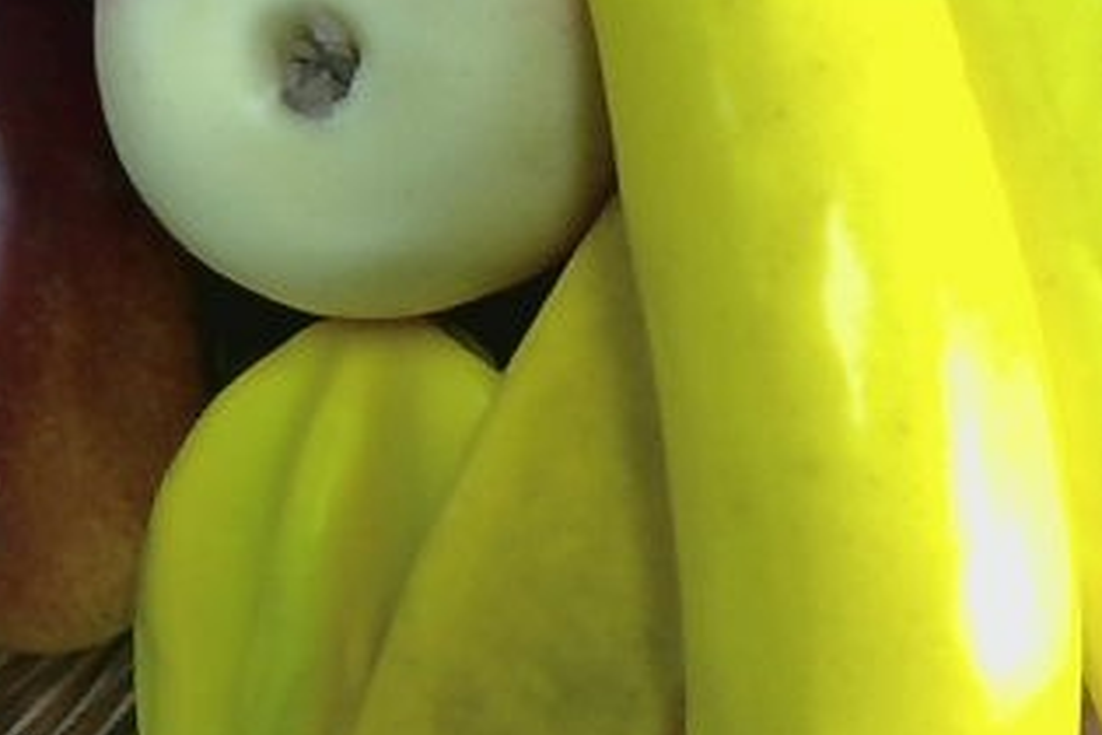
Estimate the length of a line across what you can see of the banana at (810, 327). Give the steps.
True size ≈ 3.7 cm
Edge pixels: (647, 336), (1035, 317)
Size in the image = √((1035 − 647)² + (336 − 317)²) = 388 px
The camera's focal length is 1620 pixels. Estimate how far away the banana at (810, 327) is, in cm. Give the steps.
Depth = focal length × true size / size in the image = 1620 × 3.7 / 388 = 15.4 cm
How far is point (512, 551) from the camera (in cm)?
16.8
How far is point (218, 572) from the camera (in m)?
0.207
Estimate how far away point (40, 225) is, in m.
0.218
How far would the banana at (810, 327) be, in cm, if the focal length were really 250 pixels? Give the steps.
Depth = focal length × true size / size in the image = 250 × 3.7 / 388 = 2.4 cm
